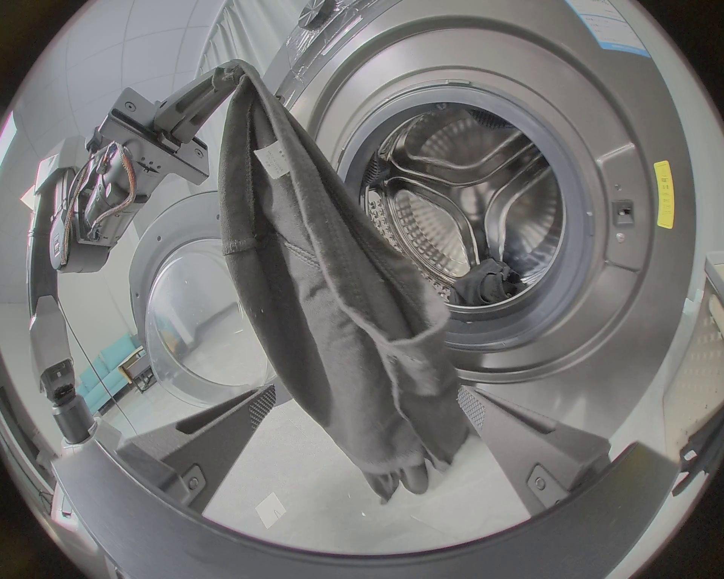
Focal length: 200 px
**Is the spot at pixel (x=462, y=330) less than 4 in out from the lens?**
no

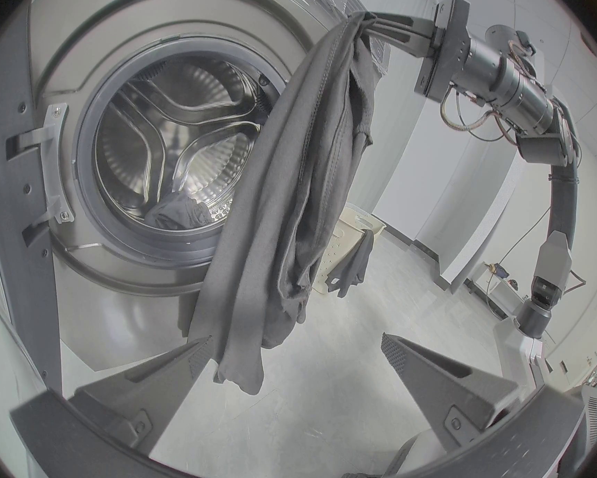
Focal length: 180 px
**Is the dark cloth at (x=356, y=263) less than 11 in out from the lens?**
no

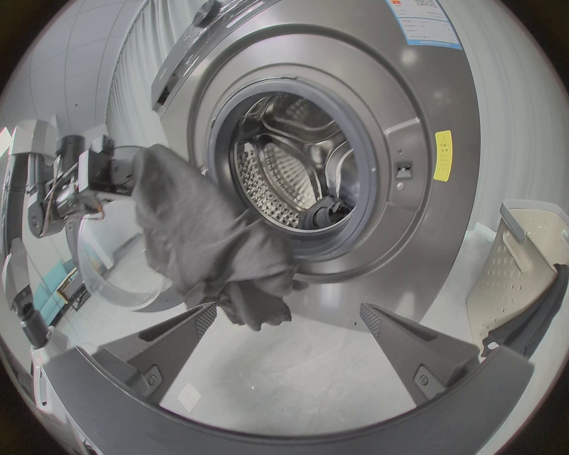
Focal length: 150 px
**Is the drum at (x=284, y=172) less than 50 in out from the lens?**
yes

